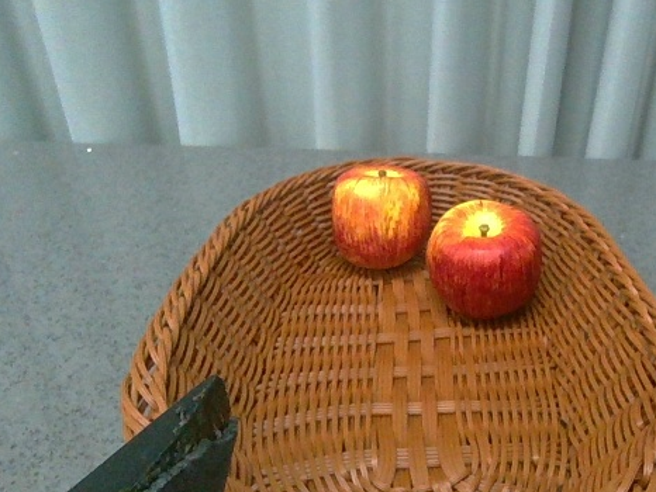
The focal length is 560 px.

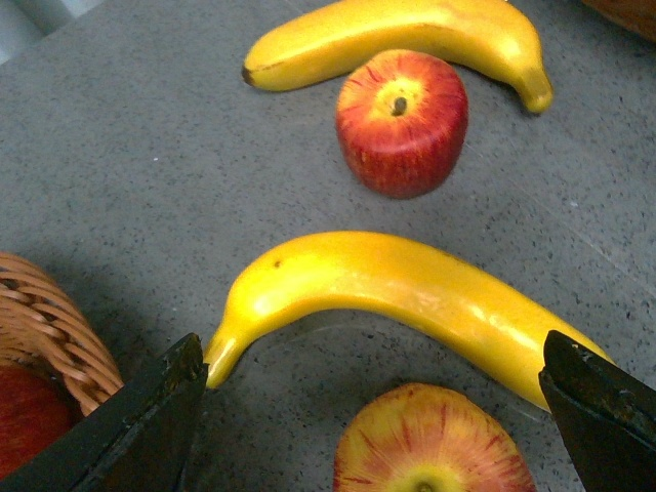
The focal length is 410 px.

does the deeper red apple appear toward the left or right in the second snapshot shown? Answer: Left.
